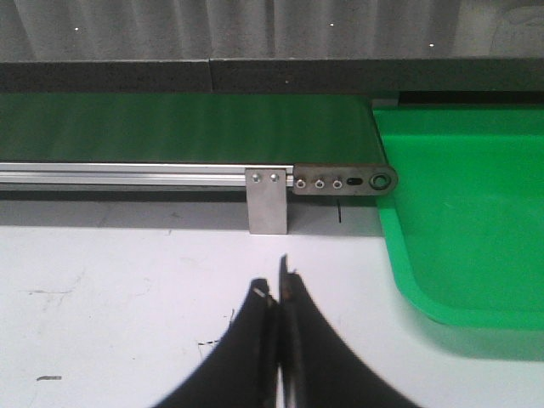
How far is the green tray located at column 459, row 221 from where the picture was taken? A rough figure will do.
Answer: approx. 37 cm
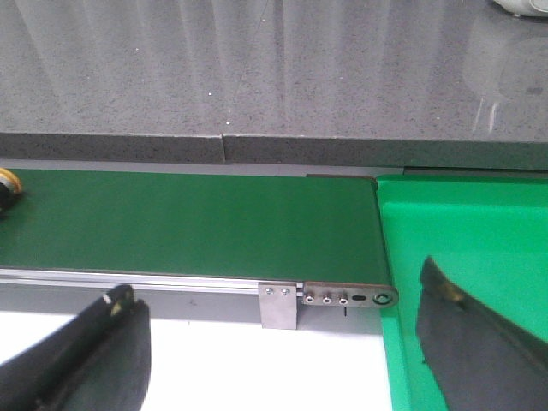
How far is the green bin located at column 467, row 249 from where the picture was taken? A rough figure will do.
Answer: approx. 48 cm
